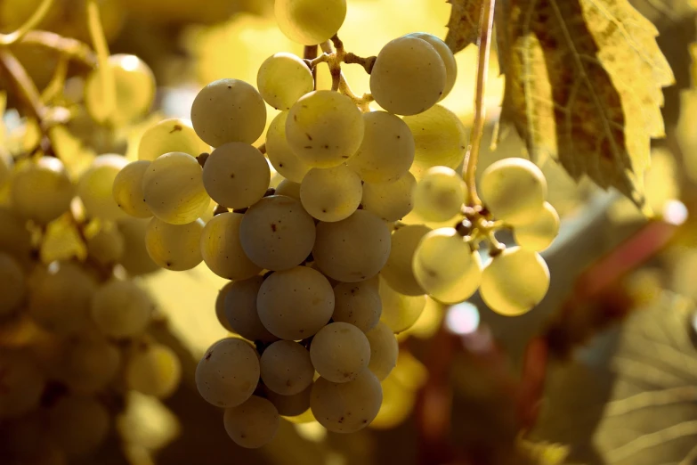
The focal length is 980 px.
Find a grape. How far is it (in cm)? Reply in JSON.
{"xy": [408, 77], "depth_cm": 21.4}
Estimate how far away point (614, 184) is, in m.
0.26
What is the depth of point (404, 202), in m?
0.23
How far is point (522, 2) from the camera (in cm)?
26.1
